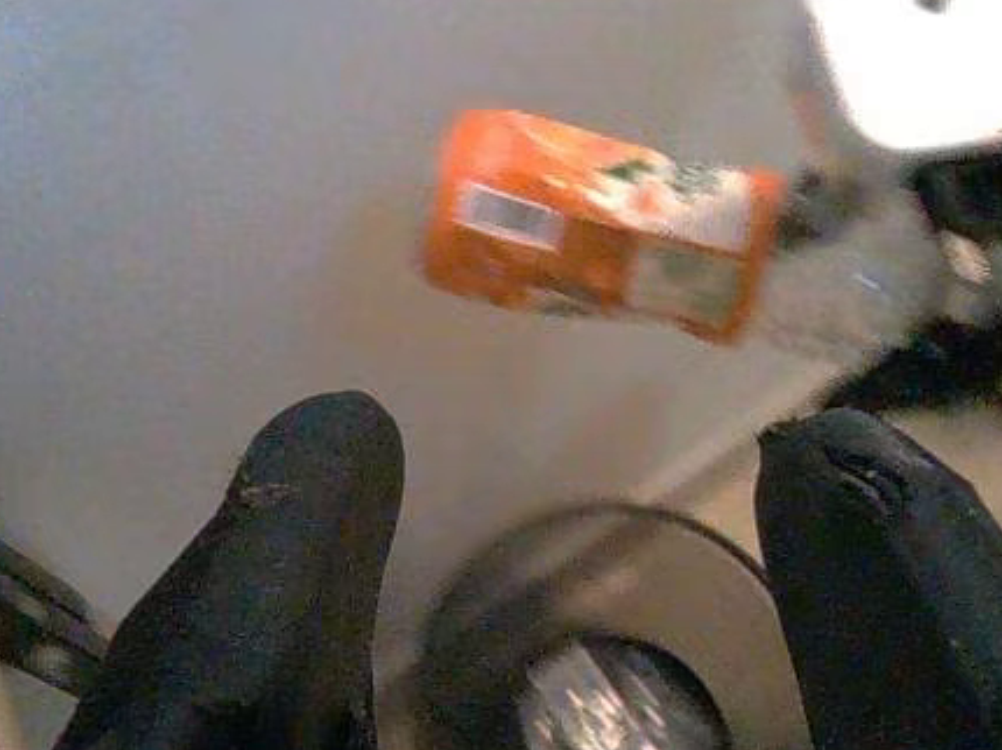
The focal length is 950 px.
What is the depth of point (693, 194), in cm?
24.3
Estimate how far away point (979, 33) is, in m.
0.182
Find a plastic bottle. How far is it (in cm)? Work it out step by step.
Location: (565, 220)
Endpoints: (436, 194), (941, 295)
Size in pixels = √((941 - 436)² + (295 - 194)²) = 515 px
True size ≈ 12.9 cm
Depth = focal length · true size / size in pixels = 950 · 12.9 / 515 = 23.8 cm
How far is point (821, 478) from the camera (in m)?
0.088
